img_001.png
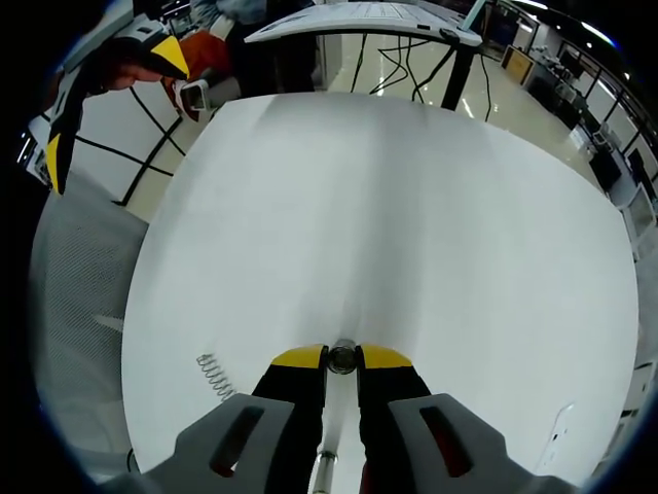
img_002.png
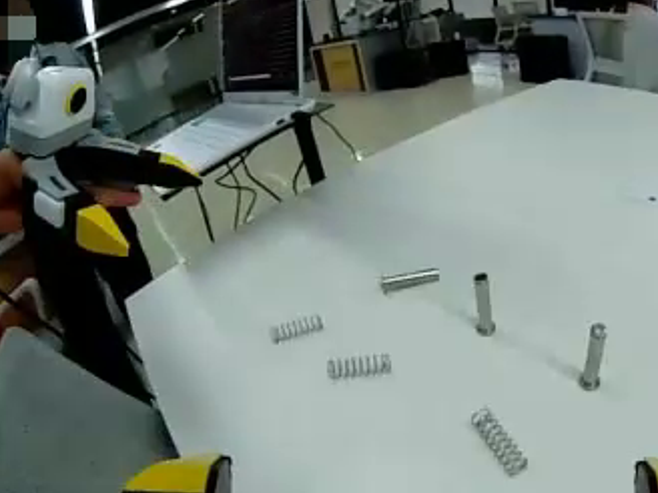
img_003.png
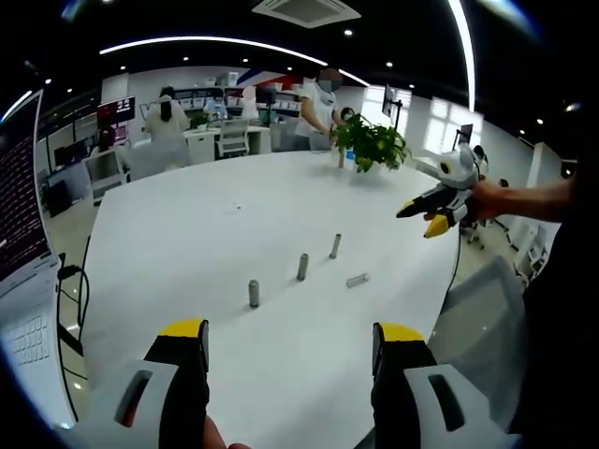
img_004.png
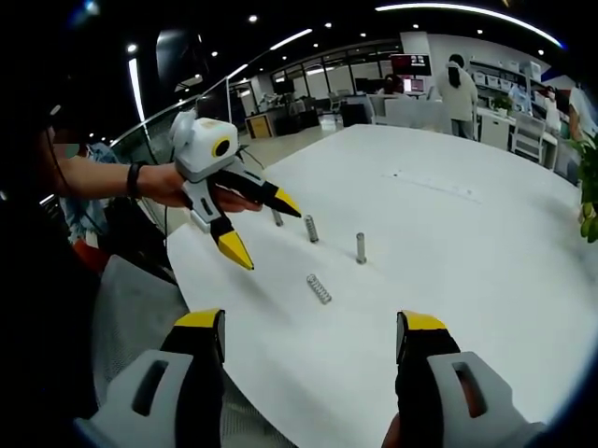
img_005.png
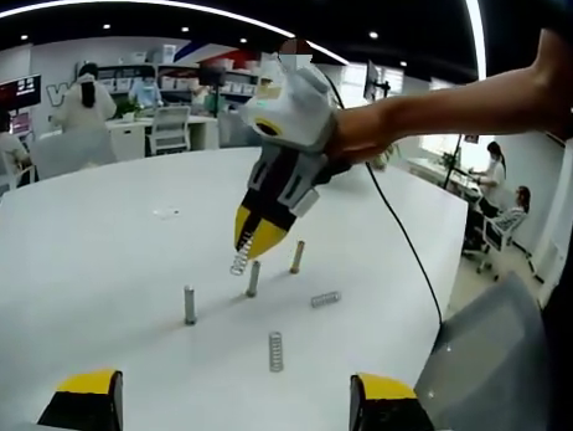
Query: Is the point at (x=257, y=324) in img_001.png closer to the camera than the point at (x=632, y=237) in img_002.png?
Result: Yes.
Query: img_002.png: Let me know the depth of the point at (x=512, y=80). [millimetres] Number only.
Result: 4322
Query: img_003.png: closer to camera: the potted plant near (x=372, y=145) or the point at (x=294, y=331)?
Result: point at (x=294, y=331)
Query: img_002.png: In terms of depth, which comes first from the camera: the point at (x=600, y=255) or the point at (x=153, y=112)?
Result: point at (x=600, y=255)
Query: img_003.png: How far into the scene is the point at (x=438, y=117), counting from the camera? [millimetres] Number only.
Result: 3611
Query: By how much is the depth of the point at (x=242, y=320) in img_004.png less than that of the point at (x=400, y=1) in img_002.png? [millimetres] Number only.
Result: 4496
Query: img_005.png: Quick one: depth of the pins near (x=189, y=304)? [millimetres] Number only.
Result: 279
